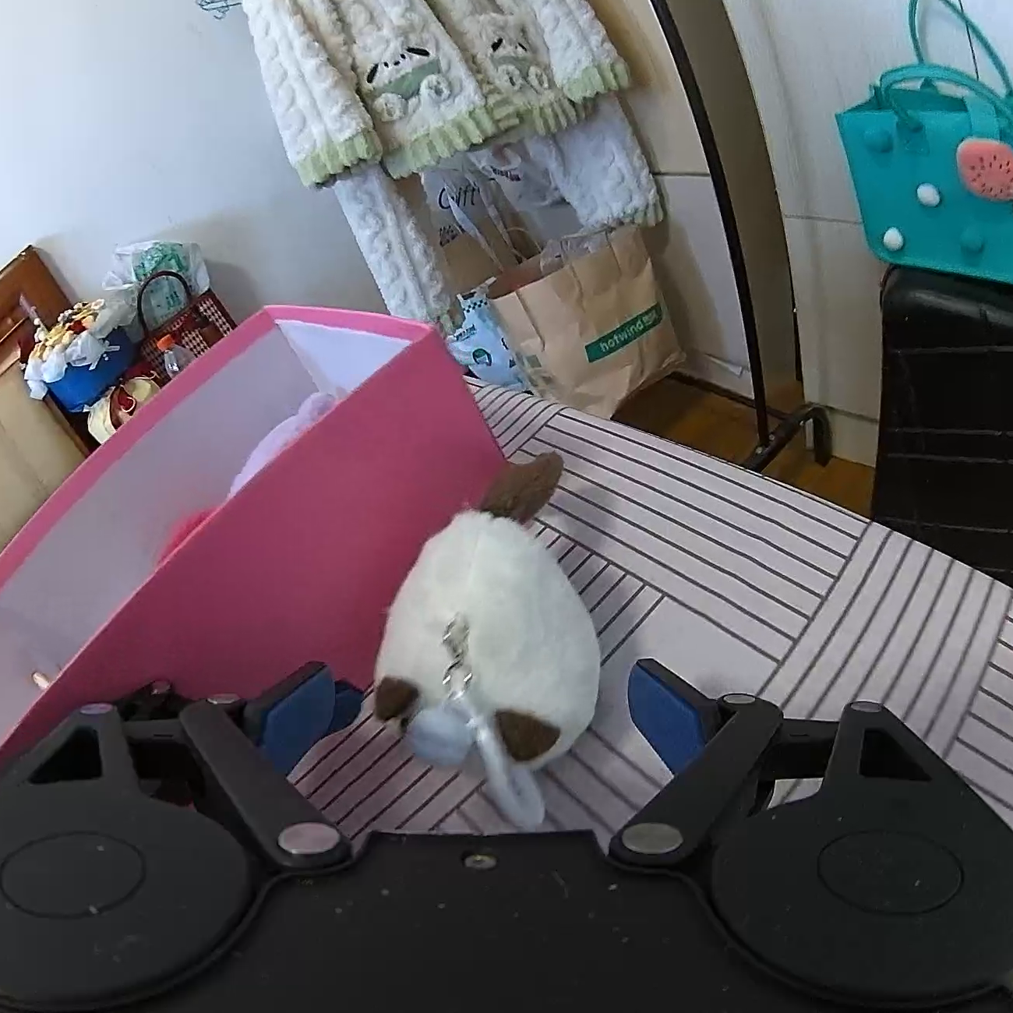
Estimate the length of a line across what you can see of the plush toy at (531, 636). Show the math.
Physical size ≈ 6.6 cm
Edges: (407, 576), (599, 670)
Apparent size = √((599 − 407)² + (670 − 576)²) = 214 px
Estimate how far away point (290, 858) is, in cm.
5.4
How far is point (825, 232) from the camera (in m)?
0.652
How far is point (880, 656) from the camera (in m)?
0.158
